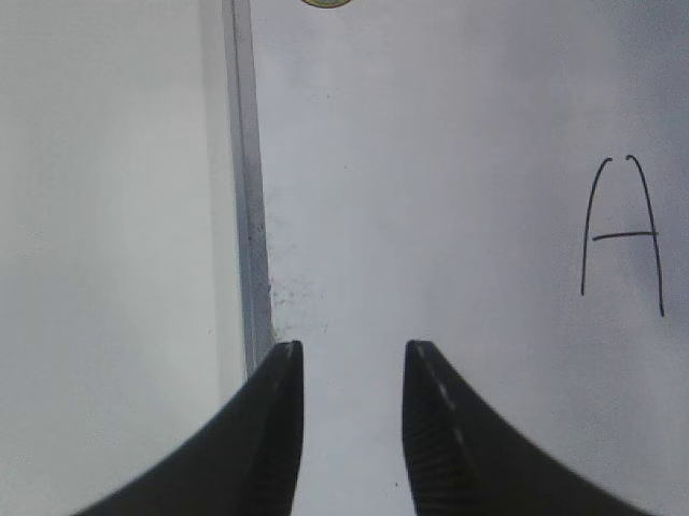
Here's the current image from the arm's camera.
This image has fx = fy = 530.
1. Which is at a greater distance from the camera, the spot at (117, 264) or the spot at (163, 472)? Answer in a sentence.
I'd go with the spot at (117, 264).
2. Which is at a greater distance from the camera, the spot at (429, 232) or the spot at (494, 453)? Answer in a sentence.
I'd go with the spot at (429, 232).
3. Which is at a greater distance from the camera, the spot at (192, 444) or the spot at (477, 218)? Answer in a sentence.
I'd go with the spot at (477, 218).
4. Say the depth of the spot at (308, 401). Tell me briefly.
Approximately 31.5 cm.
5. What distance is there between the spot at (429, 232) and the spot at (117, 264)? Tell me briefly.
19.3 cm or so.
